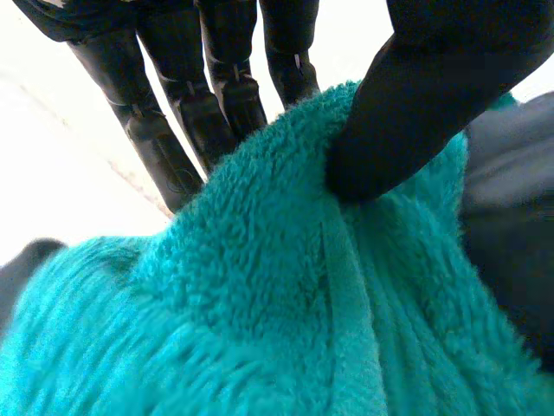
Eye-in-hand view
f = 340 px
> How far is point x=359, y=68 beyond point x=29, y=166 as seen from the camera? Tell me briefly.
Seen from the camera, point x=359, y=68 lies further off than point x=29, y=166 by about 3.6in.
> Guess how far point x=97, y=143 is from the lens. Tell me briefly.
Seen from the camera, point x=97, y=143 lies at a depth of 17.6in.
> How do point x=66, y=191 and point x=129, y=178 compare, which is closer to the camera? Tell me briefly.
Comparing how far point x=66, y=191 and point x=129, y=178 are from the camera, the nearer is point x=66, y=191.
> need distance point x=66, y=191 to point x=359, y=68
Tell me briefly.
The distance separating point x=66, y=191 and point x=359, y=68 is roughly 15.4in.
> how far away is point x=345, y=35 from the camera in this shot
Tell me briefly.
The camera is separated from point x=345, y=35 by 17.6in.
